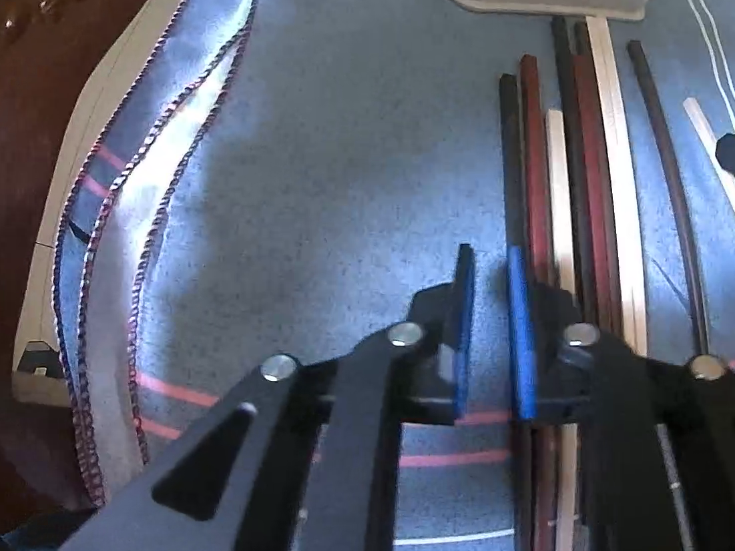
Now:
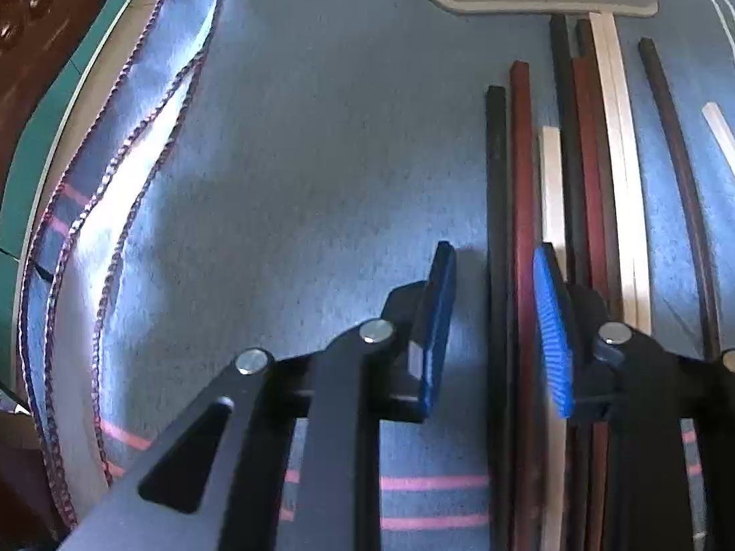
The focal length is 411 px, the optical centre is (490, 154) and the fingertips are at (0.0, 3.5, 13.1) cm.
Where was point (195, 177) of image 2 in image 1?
[242, 140]
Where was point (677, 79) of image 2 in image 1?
[661, 76]
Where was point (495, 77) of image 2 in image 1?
[508, 66]
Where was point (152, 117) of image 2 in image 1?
[196, 84]
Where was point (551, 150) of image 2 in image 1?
[556, 130]
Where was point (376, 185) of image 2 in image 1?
[409, 154]
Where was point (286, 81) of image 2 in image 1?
[324, 60]
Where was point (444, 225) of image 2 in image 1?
[468, 188]
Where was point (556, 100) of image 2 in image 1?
[559, 89]
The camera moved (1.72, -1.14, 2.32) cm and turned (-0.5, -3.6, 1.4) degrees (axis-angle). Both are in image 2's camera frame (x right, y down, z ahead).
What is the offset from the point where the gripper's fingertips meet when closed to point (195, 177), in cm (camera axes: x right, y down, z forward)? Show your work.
Same point in image 1: (242, 140)
Lens distortion: too large to triangulate
Depth ≈ 11.3 cm
Right of the camera ≈ -10.0 cm
Down from the camera ≈ 0.8 cm
Offset = (right, down, depth) − fingertips = (-10.0, 0.8, 11.3) − (0.0, 3.5, 13.1) = (-10.0, -2.7, -1.8) cm
Between the fingers? no
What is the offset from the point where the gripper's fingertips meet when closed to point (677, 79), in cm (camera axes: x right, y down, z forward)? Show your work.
Same point in image 1: (661, 76)
Lens distortion: large, but it has little effect on this depth
Without the rotation = (661, 76) rotated by (0.5, 3.6, -1.4) degrees = (690, 65)
Shift in y = 65 − 79 = -14 px
Pixels from centre = 65 − 154 = -89 px
Depth = (focal length × move down − pixels from centre × move ahead) ÷ shift = (411 × (-1.14) − (-89) × 2.32) ÷ (-14) = (-468.54 − (-206.48)) ÷ (-14) = -262.06 ÷ (-14) = 18.7 cm
Right of the camera ≈ 9.3 cm
Down from the camera ≈ -3.8 cm
Offset = (right, down, depth) − fingertips = (9.3, -3.8, 18.7) − (0.0, 3.5, 13.1) = (9.3, -7.3, 5.6) cm
Between the fingers? no
